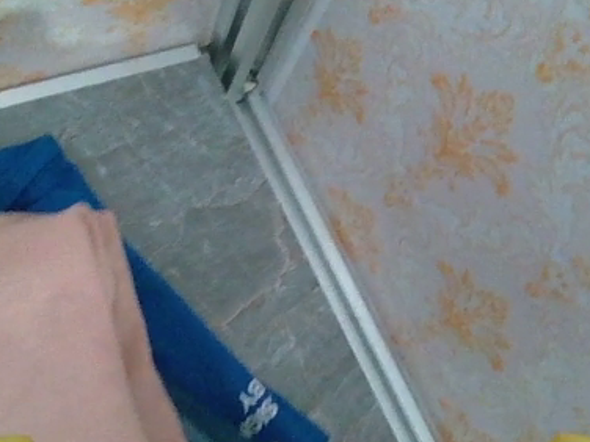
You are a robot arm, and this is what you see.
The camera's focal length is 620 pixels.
Q: At what distance from the camera does the surface at <513, 389> appear? I need it in centimetres. No need to be exact.
A: Approximately 29cm.
Q: How far does the camera sit from the metal frame rail at <363, 318>? I need it in centimetres. No need to be exact.
A: Looks like 36cm.
Q: how far between the metal frame rail at <363, 318> and the surface at <57, 381>
I need it in centimetres. No need to be exact.
A: About 22cm, straight-line.
Q: Estimate how far from the lens the surface at <38, 340> is. I need it in centimetres. No need to be exact.
A: Approximately 18cm.
Q: Determine whether the surface at <441, 304> or the surface at <57, 381> is closer to the camera.
A: The surface at <57, 381> is nearer the lens.
Q: depth of the surface at <422, 61>
I need it in centimetres. No need to be exact.
A: I'd say 27cm.
Q: For this image, determine the depth of the surface at <145, 339>. I need it in centimetres. No need to be exact.
A: I'd say 21cm.
Q: Distance of the surface at <38, 340> relative to the surface at <441, 304>? I need it in centimetres. No need to be exact.
A: Close to 21cm.
